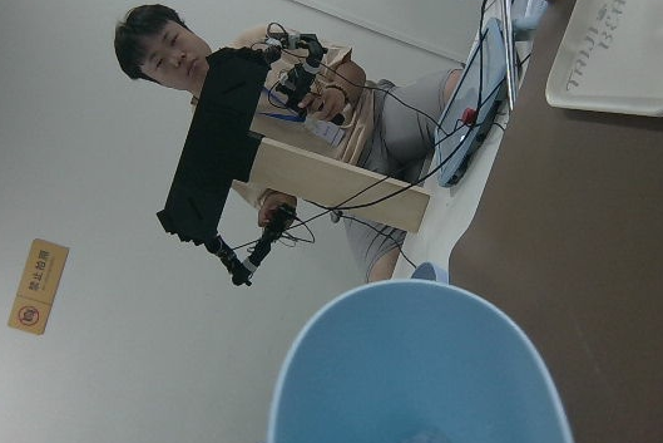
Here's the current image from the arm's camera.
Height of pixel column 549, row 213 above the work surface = 0.0 centimetres
